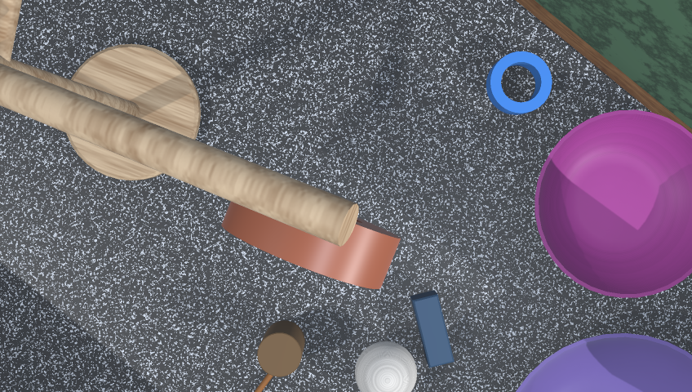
depth at the block at 432,328: 0.611 m
depth to the bowl at 619,203: 0.630 m
camera-to-ball at 385,368 distance: 0.589 m
pixel 647,189 to pixel 614,359 straight line: 0.140 m
